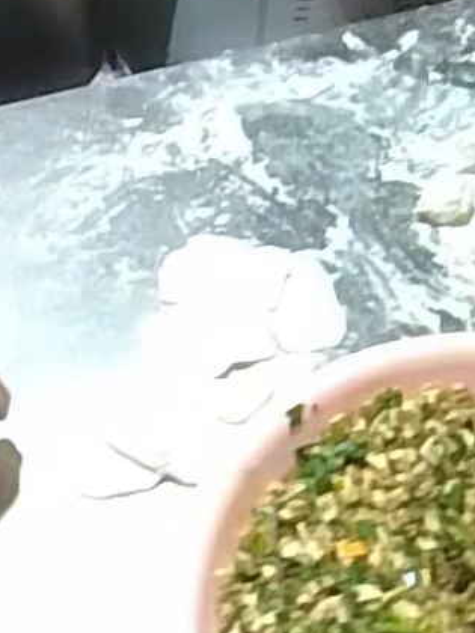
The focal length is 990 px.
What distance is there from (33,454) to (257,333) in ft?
0.551

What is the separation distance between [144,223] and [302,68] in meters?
0.248

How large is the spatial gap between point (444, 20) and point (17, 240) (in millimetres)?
487

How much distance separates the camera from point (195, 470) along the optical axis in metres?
0.618

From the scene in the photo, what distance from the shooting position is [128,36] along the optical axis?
1.391 m

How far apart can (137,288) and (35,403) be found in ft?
0.418

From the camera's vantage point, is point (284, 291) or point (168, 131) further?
point (168, 131)

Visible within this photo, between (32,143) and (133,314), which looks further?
(32,143)

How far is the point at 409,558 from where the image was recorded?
47.7 centimetres

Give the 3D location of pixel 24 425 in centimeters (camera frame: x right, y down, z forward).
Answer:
(-13.3, 6.8, 62.1)

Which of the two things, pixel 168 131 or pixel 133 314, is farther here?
pixel 168 131

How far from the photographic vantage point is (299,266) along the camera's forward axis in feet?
2.424

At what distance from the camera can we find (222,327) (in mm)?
674

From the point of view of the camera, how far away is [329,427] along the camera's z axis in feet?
1.706

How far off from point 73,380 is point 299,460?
7.78 inches

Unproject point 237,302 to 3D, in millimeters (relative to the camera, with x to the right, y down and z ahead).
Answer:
(0, -10, 694)

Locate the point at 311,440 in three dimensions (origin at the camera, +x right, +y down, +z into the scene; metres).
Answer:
(0.038, 0.065, 0.518)

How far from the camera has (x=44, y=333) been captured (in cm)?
68.4

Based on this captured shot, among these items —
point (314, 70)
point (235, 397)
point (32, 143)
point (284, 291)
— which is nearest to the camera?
point (235, 397)

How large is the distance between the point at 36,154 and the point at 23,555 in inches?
13.85

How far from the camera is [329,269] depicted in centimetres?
74.3

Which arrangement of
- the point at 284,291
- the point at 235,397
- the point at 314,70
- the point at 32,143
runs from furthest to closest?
the point at 314,70, the point at 32,143, the point at 284,291, the point at 235,397

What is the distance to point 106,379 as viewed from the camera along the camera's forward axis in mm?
650
